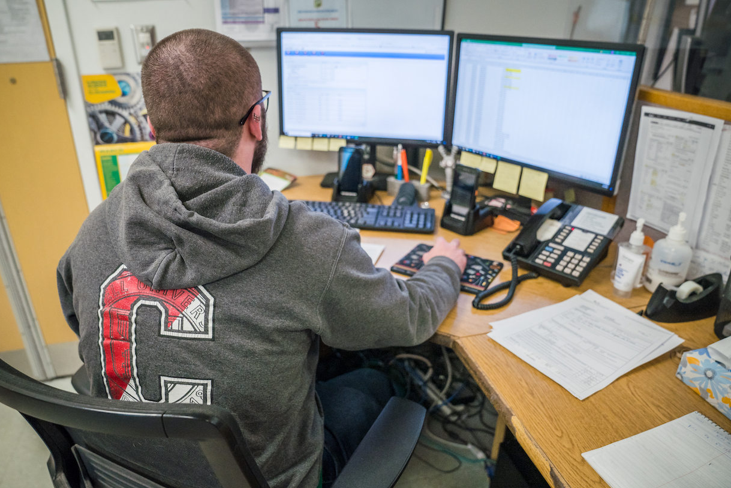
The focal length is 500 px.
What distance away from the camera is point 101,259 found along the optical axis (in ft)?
2.76

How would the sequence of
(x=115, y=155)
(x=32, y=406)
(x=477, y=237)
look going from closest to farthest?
(x=32, y=406) → (x=477, y=237) → (x=115, y=155)

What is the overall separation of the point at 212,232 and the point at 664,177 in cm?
111

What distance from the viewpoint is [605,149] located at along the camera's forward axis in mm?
1263

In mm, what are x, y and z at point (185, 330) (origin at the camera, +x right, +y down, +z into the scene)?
(-280, 134, 770)

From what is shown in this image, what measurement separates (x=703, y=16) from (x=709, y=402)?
1.56 meters

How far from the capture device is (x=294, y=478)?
2.97 ft

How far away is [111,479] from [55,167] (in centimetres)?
135

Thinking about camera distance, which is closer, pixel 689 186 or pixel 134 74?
pixel 689 186

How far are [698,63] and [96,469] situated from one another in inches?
83.3

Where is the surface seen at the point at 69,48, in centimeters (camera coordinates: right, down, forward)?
(-97, -64, 161)

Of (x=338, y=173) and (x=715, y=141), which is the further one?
(x=338, y=173)

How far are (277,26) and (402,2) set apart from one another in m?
0.44

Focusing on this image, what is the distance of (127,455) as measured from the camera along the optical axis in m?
0.70

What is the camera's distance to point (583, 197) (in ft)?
5.18

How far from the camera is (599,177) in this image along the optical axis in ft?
4.23

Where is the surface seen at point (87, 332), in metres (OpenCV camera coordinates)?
(-0.47, 0.15, 0.84)

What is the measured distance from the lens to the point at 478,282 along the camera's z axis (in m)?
1.20

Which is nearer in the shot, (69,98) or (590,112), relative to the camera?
(590,112)

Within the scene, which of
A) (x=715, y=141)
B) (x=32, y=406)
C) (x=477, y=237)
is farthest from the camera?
(x=477, y=237)

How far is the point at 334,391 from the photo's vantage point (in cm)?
124

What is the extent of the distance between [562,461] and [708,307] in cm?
57

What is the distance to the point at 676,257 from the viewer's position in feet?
3.65
